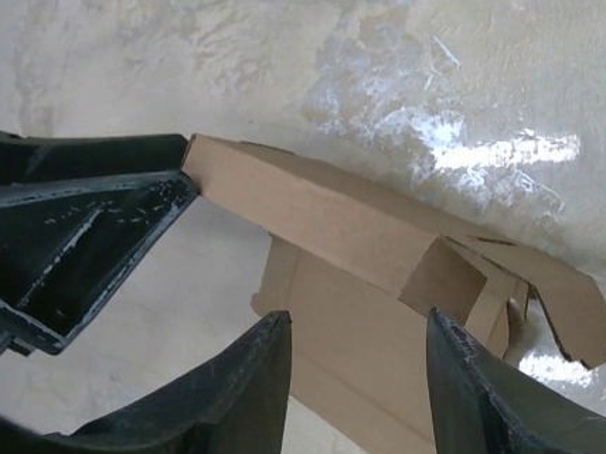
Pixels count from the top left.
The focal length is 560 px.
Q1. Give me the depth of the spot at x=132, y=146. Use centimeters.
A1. Estimated at 27.1cm.

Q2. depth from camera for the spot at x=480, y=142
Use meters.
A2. Roughly 0.241m.

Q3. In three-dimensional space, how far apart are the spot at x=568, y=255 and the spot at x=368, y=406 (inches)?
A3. It's about 5.2in.

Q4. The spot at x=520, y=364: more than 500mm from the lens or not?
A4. No

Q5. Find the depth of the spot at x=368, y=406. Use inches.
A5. The spot at x=368, y=406 sits about 11.3in away.

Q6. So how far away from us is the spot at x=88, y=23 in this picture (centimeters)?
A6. 47.2cm from the camera.

